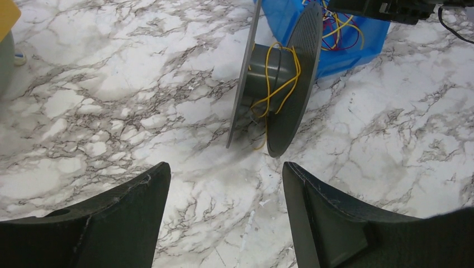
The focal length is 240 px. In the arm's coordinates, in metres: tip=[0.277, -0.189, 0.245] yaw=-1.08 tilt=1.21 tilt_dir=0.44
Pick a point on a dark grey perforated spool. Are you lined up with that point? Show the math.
Dark grey perforated spool: pixel (283, 121)
Spot straight below the gripper: (214, 198)
Gap right in the image ≈ 0.076 m
Gap up in the image ≈ 0.082 m
Image right, in the arm's axes = (cos(yaw), sin(yaw)) = (cos(-1.08), sin(-1.08)) = (0.471, -0.882)
Image up, in the arm's axes = (-sin(yaw), cos(yaw)) = (0.882, 0.471)
Move = gap right · image right + gap up · image up = 0.076 · (0.471, -0.882) + 0.082 · (0.882, 0.471) = (0.108, -0.028) m
Goal = tip + move = (0.277, -0.189) + (0.108, -0.028) = (0.385, -0.217) m
Length of the move = √(0.108² + (-0.028)²) = 0.112 m
Lined up (within 0.02 m)? 0.112 ≥ 0.02, so no
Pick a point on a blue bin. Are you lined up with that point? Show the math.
Blue bin: pixel (281, 10)
Spot straight below the gripper: (214, 198)
Gap right in the image ≈ 0.101 m
Gap up in the image ≈ 0.299 m
Image right, in the arm's axes = (cos(yaw), sin(yaw)) = (cos(-1.08), sin(-1.08)) = (0.471, -0.882)
Image up, in the arm's axes = (-sin(yaw), cos(yaw)) = (0.882, 0.471)
Move = gap right · image right + gap up · image up = 0.101 · (0.471, -0.882) + 0.299 · (0.882, 0.471) = (0.311, 0.052) m
Goal = tip + move = (0.277, -0.189) + (0.311, 0.052) = (0.588, -0.137) m
Length of the move = √(0.311² + 0.052²) = 0.315 m
Lined up (within 0.02 m)? 0.315 ≥ 0.02, so no
